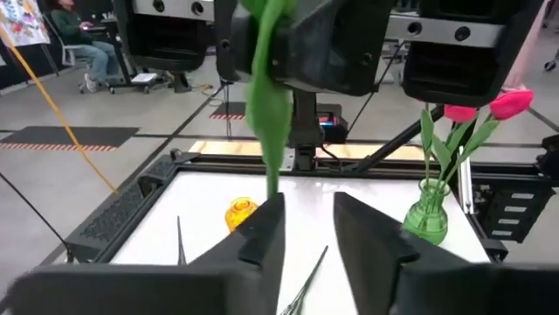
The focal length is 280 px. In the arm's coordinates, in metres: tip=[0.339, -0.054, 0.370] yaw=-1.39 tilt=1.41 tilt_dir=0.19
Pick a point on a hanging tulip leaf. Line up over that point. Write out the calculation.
Hanging tulip leaf: pixel (265, 104)
Where the gripper would land: (307, 209)
Offset right in the image ≈ -0.013 m
Offset up in the image ≈ -0.013 m (measured parallel to the ground, though from here the point appears above the landing spot)
Image right, in the arm's axes = (cos(yaw), sin(yaw)) = (cos(-1.39), sin(-1.39)) = (0.180, -0.984)
Image up, in the arm's axes = (-sin(yaw), cos(yaw)) = (0.984, 0.180)
Move = offset right × image right + offset up × image up = -0.013 × (0.180, -0.984) + (-0.013) × (0.984, 0.180) = (-0.015, 0.010) m
Goal = tip + move = (0.339, -0.054) + (-0.015, 0.010) = (0.324, -0.044) m
Length of the move = √((-0.015)² + 0.010²) = 0.018 m
Lined up to begin with (within 0.02 m)? 0.018 < 0.02, so yes
